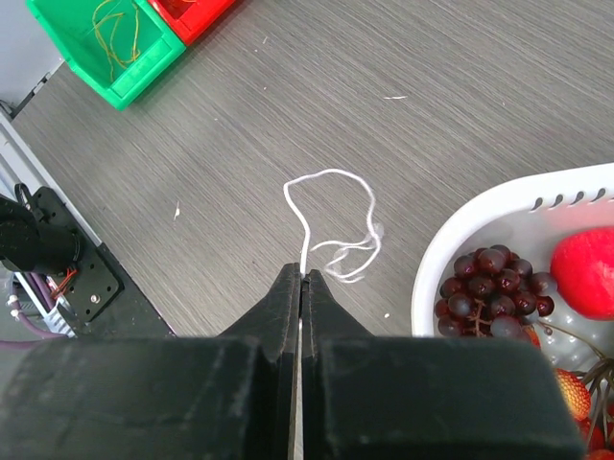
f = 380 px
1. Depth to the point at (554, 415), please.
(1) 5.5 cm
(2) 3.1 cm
(2)
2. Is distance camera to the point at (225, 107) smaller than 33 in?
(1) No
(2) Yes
(2)
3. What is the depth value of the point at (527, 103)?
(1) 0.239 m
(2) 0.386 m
(2)
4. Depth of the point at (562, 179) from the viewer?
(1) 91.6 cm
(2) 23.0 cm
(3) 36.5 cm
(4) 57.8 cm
(2)
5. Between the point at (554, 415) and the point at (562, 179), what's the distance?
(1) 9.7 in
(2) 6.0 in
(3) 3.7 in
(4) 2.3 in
(1)
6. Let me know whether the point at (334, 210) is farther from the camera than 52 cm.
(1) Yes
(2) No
(2)
